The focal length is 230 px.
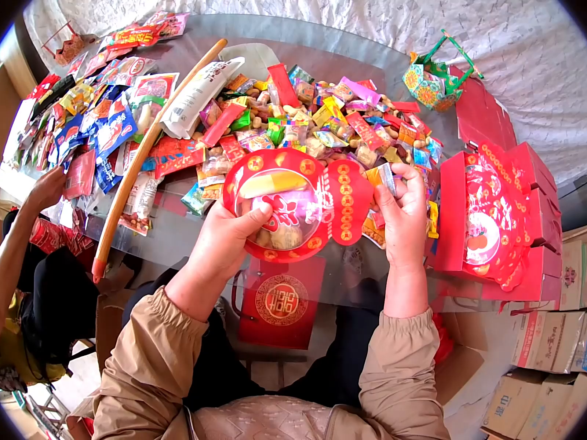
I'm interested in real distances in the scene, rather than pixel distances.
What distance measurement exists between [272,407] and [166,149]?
0.505 meters

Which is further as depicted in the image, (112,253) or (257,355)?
(112,253)

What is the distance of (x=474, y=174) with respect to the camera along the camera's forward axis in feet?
1.266

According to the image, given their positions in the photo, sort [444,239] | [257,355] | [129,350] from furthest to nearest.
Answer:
[257,355], [444,239], [129,350]

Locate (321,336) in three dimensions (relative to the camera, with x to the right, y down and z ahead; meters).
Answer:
(0.115, 0.474, 0.827)

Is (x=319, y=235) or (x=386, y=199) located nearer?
(x=386, y=199)

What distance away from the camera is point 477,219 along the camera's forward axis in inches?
14.53

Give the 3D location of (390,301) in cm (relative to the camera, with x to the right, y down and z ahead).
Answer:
(14.6, 12.2, 30.2)

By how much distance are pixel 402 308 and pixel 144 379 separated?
36.7cm

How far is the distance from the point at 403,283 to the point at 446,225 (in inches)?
8.69

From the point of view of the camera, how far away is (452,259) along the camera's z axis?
13.79 inches

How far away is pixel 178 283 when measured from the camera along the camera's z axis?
0.245 metres

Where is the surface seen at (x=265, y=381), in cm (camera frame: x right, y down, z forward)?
(-10.9, 61.8, 70.3)

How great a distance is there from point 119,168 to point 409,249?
20.68 inches

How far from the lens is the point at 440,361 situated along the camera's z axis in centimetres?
62.7

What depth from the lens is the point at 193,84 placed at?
13.75 inches

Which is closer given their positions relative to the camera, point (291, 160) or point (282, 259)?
point (291, 160)

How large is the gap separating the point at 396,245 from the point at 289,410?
12.03 inches

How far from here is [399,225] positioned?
0.262m

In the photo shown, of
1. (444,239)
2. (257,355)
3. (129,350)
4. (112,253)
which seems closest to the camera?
(129,350)

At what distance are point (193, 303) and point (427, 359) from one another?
0.345m

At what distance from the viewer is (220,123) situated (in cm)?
37.0

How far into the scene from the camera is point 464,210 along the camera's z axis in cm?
35.2
